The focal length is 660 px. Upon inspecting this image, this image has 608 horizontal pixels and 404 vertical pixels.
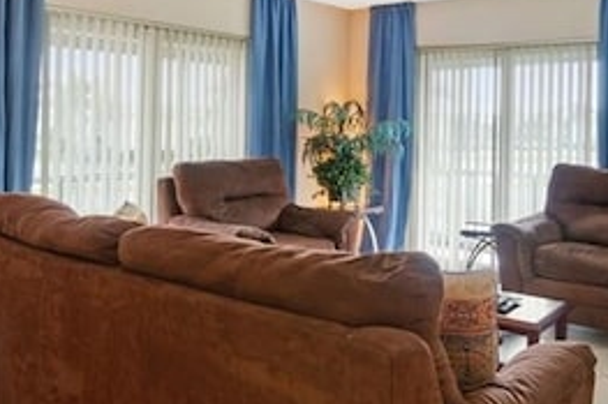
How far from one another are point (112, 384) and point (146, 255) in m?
0.36

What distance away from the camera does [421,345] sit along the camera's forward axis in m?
1.32

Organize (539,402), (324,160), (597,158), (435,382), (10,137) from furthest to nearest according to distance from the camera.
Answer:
(324,160) > (597,158) > (10,137) > (539,402) > (435,382)

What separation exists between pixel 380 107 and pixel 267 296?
4.95 metres

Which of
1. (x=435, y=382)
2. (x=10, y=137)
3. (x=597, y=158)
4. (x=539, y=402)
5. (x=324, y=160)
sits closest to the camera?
(x=435, y=382)

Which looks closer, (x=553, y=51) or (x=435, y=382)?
(x=435, y=382)

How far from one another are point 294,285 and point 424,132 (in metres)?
4.93

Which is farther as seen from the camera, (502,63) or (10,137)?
(502,63)

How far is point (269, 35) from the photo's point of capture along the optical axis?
18.4 ft

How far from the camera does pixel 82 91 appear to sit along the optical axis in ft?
15.1

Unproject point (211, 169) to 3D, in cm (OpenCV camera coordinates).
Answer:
(-61, -24, 474)

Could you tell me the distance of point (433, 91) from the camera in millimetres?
6085

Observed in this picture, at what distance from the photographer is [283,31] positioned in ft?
18.8

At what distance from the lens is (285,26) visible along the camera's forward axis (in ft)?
18.8

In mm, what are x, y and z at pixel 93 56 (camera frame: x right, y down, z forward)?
(-1387, -1002, 4622)

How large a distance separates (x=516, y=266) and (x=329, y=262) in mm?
3101

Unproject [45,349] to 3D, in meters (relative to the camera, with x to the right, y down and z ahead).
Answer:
(-0.73, 0.41, 2.11)

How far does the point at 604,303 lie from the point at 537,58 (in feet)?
7.67

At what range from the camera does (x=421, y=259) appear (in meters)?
1.42

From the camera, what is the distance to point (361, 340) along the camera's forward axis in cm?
132

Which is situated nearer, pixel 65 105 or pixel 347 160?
pixel 65 105

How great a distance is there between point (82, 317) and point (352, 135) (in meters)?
4.48

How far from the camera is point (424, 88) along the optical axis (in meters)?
6.13
